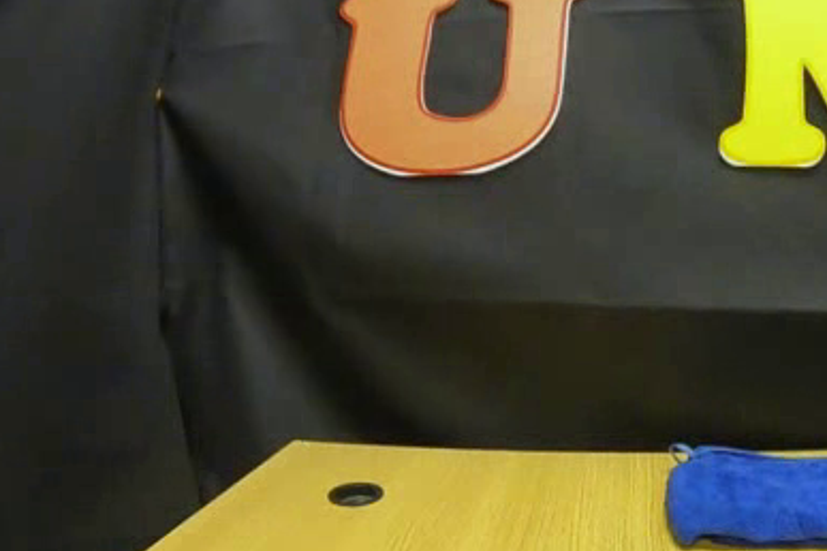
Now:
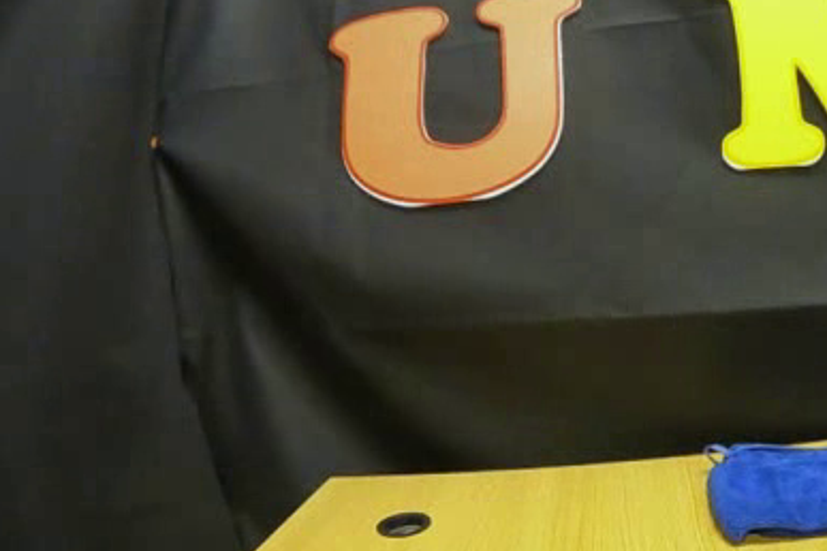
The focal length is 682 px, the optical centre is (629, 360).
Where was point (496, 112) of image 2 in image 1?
[496, 87]
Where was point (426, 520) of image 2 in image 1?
[378, 492]
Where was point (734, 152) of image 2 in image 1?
[731, 147]
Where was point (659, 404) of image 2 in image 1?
[627, 398]
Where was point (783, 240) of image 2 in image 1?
[771, 241]
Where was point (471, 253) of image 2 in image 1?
[455, 226]
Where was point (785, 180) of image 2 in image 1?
[780, 180]
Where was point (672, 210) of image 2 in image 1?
[661, 200]
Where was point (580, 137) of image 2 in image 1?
[576, 119]
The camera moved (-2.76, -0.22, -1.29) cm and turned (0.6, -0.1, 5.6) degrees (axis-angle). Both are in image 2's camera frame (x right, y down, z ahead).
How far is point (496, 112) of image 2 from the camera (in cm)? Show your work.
In image 1: (496, 87)
Lens distortion: too large to triangulate
Estimated depth ≈ 70.7 cm
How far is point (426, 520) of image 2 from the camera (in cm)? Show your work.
In image 1: (378, 492)
Lens distortion: too large to triangulate
Estimated depth ≈ 61.8 cm
